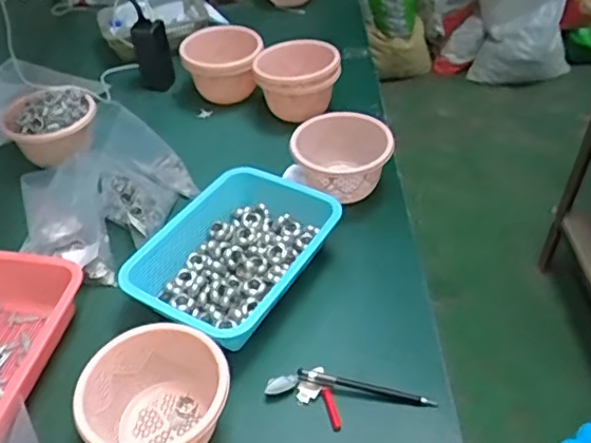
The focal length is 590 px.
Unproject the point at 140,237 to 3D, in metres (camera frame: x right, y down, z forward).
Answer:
(-0.212, 0.022, 0.817)

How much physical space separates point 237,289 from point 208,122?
1.385 feet

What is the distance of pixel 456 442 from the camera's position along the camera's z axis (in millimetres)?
617

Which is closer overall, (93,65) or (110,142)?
(110,142)

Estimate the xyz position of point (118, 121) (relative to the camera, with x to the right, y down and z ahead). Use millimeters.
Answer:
(-254, -143, 854)

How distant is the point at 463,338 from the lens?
1.527 metres

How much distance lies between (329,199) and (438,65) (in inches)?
88.58

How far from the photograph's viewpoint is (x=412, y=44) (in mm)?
2561

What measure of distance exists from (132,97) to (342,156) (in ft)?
1.470

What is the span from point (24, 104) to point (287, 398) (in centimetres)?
63.1

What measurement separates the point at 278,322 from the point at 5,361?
0.327 meters

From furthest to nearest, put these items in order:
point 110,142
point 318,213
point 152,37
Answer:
point 152,37
point 110,142
point 318,213

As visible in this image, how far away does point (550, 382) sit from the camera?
1.484 m

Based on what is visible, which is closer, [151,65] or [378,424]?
[378,424]

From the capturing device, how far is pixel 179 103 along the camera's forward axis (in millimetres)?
1103

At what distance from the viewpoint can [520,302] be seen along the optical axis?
1.548m

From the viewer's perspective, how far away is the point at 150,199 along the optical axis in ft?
2.784

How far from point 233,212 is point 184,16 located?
0.611 metres

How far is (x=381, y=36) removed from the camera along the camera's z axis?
2.353m

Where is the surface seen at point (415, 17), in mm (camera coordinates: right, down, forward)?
(510, -870, 2532)

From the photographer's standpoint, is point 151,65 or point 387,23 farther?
point 387,23

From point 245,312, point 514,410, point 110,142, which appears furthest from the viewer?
point 514,410

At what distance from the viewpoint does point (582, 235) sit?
1492 mm
